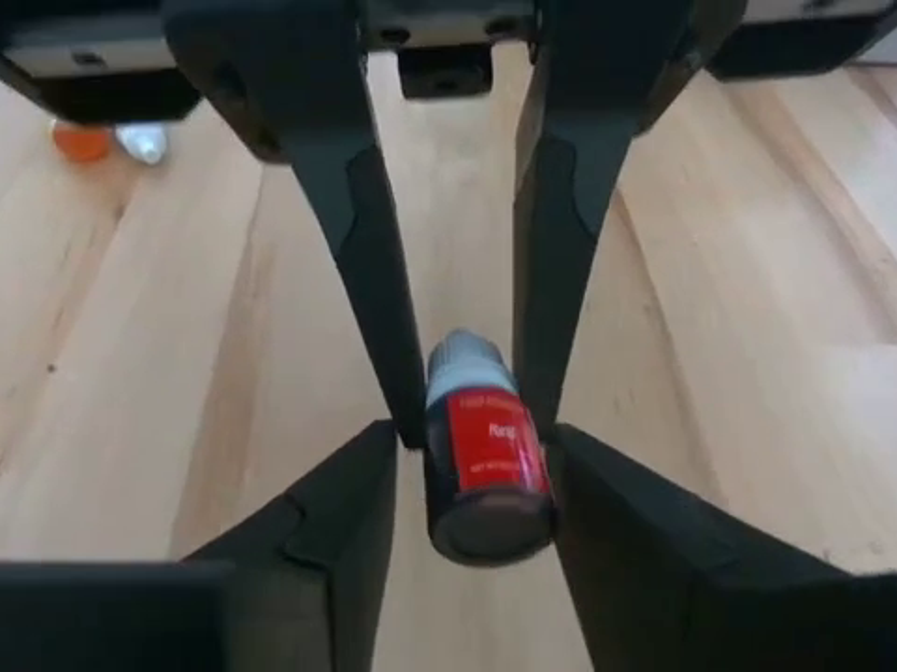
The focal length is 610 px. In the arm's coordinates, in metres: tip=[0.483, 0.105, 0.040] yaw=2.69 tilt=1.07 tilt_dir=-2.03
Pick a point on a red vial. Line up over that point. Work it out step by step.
Red vial: pixel (484, 458)
Spot straight below the gripper: (483, 442)
Gap right in the picture ≈ -0.003 m
Gap up in the picture ≈ -0.012 m
Picture right, in the arm's axes = (cos(yaw), sin(yaw)) = (cos(2.69), sin(2.69)) = (-0.900, 0.436)
Picture up, in the arm's axes = (-sin(yaw), cos(yaw)) = (-0.436, -0.900)
Move = gap right * picture right + gap up * picture up = -0.003 * (-0.900, 0.436) + (-0.012) * (-0.436, -0.900) = (0.008, 0.009) m
New position = tip + move = (0.483, 0.105) + (0.008, 0.009) = (0.491, 0.114) m
Length of the move = sqrt(0.008^2 + 0.009^2) = 0.012 m
Lined up to begin with (within 0.02 m)? 0.012 < 0.02, so yes
